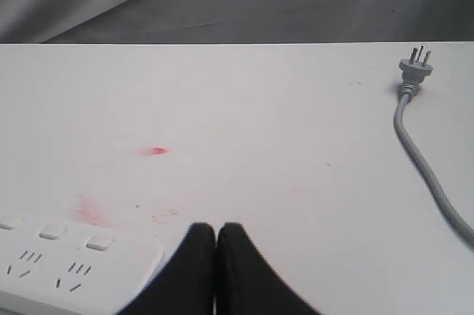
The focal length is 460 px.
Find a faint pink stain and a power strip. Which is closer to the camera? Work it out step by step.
Faint pink stain: at (89, 212), depth ~ 40.8 cm
Power strip: at (66, 273), depth ~ 31.3 cm
Compare the depths: 31.3 < 40.8
Closer: power strip
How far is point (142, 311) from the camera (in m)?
0.07
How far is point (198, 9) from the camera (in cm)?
121.7
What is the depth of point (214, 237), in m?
0.11
